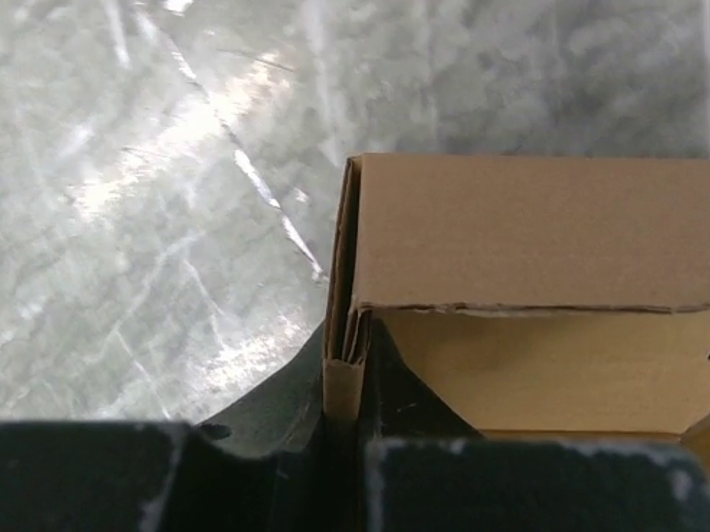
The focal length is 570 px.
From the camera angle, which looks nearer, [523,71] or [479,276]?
[479,276]

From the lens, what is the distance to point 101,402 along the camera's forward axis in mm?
190

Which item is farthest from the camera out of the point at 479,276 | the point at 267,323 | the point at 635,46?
the point at 267,323

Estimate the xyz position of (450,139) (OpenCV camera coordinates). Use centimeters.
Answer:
(2.7, -3.6, 15.9)

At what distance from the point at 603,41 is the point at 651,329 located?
3.23 inches

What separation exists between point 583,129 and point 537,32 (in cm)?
3.0

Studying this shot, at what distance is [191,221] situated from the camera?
0.170 m

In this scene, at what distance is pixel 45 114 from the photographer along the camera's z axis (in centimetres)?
16.3

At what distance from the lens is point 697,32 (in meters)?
0.147

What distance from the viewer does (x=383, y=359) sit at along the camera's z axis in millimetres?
109

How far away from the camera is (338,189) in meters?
0.165

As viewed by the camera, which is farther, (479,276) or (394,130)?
(394,130)

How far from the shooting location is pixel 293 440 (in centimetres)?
7.1

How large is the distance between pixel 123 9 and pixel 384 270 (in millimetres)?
112

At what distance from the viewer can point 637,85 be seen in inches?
5.98

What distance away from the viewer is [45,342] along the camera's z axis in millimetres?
184

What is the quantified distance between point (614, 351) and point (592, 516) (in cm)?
14.8

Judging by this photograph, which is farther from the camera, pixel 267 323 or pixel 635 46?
pixel 267 323

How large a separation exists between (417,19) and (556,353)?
10.3 centimetres

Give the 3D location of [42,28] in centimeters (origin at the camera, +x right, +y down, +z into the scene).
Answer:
(-8.5, -6.5, 15.5)

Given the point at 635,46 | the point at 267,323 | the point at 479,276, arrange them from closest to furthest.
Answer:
1. the point at 479,276
2. the point at 635,46
3. the point at 267,323

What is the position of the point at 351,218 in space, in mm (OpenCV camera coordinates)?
(-1, -10, 118)

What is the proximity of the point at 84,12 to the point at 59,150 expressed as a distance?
39 millimetres
